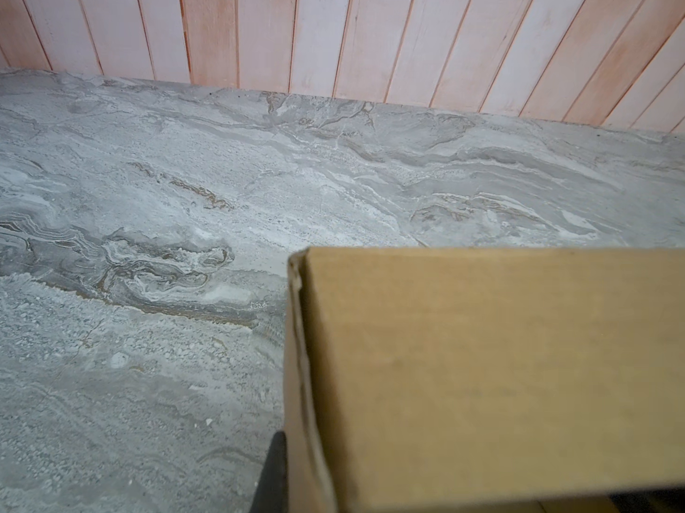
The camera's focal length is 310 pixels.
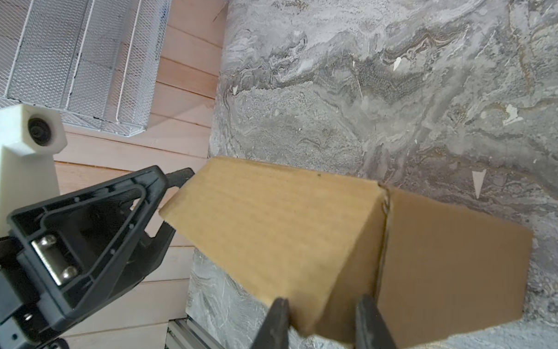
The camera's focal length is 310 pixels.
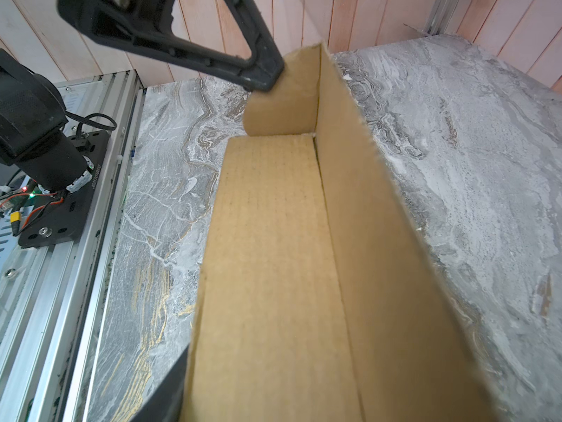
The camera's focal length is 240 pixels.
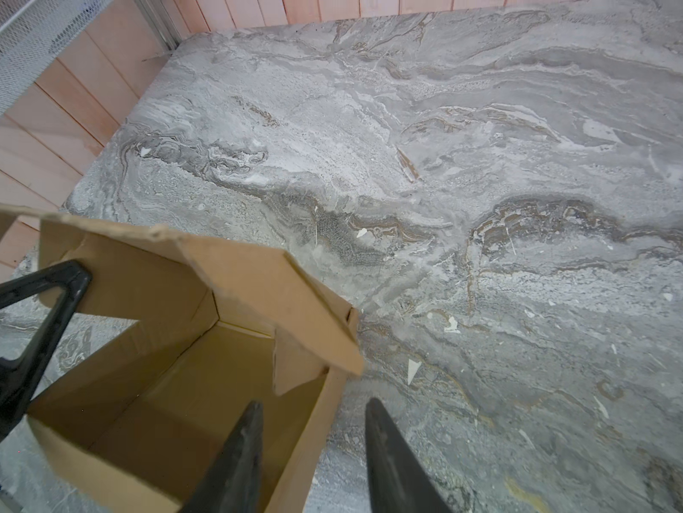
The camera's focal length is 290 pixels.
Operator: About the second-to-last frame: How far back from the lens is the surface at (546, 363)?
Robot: 0.211 m.
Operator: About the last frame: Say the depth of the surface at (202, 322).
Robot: Looks like 0.258 m.
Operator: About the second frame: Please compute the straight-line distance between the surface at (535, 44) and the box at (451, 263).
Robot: Best guess: 0.168 m.
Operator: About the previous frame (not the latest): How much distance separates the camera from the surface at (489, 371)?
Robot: About 0.207 m from the camera.
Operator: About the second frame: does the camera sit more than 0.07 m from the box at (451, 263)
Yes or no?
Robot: yes
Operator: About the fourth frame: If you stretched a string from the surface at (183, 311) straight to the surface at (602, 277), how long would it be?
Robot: About 0.347 m, straight-line.
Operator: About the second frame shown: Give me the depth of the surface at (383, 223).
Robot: 0.100 m or so.
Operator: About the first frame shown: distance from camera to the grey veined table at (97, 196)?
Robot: Looks like 0.260 m.
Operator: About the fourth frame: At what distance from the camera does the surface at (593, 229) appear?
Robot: 0.274 m, roughly.
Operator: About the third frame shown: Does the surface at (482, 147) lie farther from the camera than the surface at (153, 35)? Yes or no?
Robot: yes
